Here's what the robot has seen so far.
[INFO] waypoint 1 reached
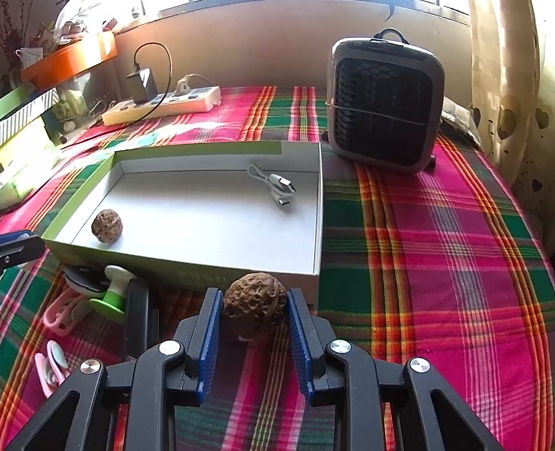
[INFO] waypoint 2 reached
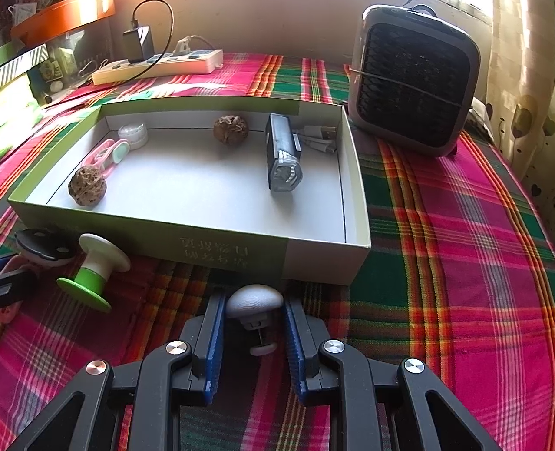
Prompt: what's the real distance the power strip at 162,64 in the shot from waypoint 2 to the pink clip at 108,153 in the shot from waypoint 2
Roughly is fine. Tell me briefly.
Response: Around 11 in, point to point.

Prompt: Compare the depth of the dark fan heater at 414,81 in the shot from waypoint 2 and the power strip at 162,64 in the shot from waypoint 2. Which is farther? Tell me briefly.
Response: The power strip, by depth.

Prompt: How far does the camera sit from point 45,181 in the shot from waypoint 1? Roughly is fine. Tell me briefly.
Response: Around 12 in.

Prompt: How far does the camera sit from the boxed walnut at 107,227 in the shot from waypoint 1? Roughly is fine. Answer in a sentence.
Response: The depth is 8 in.

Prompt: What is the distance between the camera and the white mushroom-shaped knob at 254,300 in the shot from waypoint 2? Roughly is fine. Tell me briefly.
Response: Roughly 4 in from the viewpoint.

